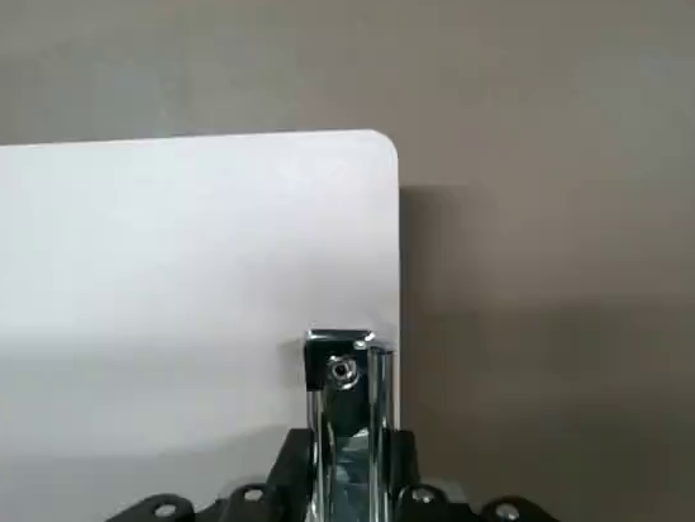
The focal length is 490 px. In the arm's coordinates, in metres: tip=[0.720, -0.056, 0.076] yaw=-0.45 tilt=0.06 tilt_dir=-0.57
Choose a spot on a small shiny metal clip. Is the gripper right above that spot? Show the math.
Small shiny metal clip: at (347, 366)
Where the gripper would land: (353, 456)
Error right in the image ≈ -0.001 m
Error up in the image ≈ 0.033 m
Image right, in the arm's axes = (cos(yaw), sin(yaw)) = (cos(-0.45), sin(-0.45)) = (0.900, -0.435)
Image up, in the arm's axes = (-sin(yaw), cos(yaw)) = (0.435, 0.900)
Move = error right × image right + error up × image up = -0.001 × (0.900, -0.435) + 0.033 × (0.435, 0.900) = (0.013, 0.030) m
Goal = tip + move = (0.720, -0.056) + (0.013, 0.030) = (0.733, -0.026) m
Distance to move = √(0.013² + 0.030²) = 0.033 m
Lined up (within 0.02 m)? 0.033 ≥ 0.02, so no
